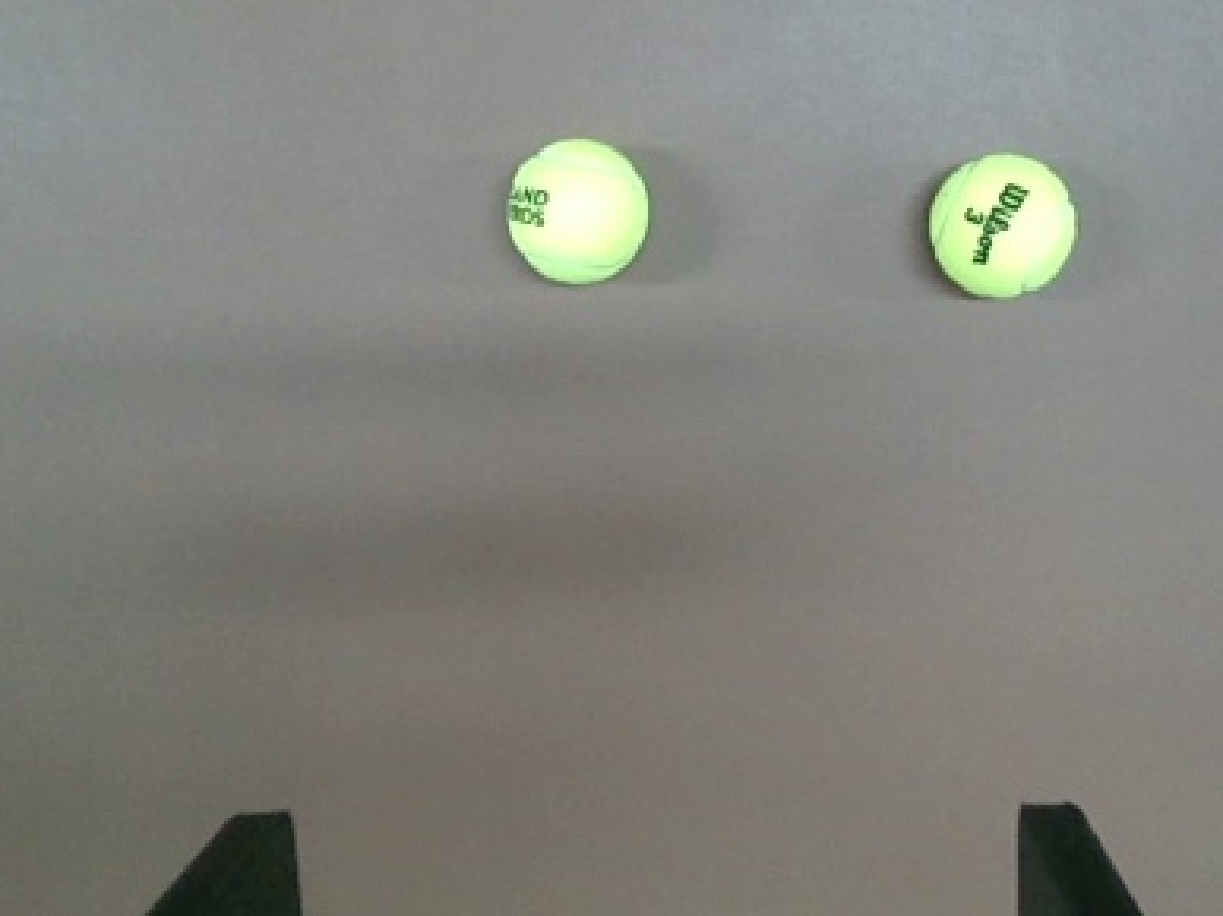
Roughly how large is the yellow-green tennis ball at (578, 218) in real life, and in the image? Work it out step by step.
Real size: about 6.6 cm
Endpoints: (578, 140), (578, 282)
Size in pixels = 282 - 140 = 142 px
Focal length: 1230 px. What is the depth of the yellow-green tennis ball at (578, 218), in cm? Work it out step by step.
Depth = focal length * real size / size in pixels = 1230 * 6.6 / 142 = 57.2 cm
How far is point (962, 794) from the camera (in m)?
0.674
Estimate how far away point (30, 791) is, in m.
0.687
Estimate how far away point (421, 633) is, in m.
0.664
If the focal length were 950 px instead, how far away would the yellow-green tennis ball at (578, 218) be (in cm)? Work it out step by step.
Depth = focal length * real size / size in pixels = 950 * 6.6 / 142 = 44.2 cm
